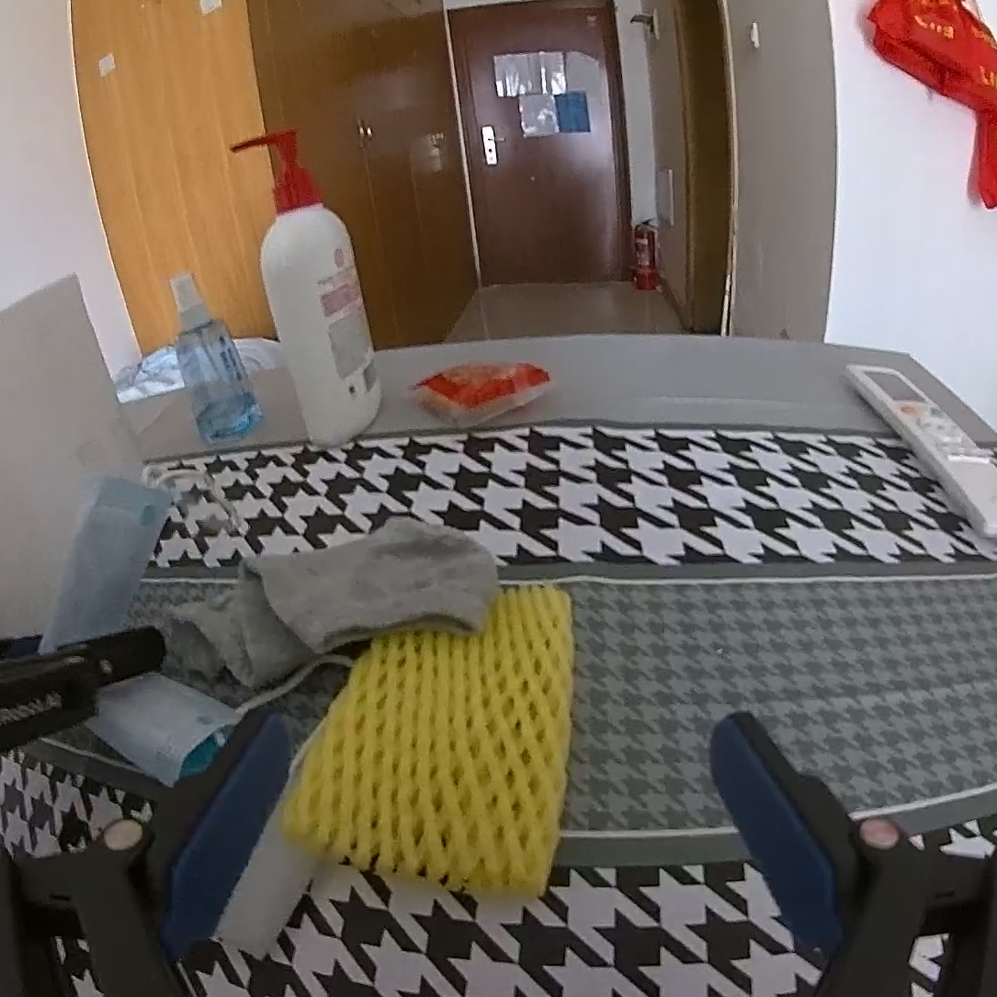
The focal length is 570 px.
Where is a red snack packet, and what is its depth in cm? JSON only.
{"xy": [475, 392], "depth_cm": 32.2}
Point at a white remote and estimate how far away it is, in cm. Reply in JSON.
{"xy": [965, 468], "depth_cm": 22.7}
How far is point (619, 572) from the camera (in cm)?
22.4
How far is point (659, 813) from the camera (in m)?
0.146
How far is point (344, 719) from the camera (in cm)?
15.6
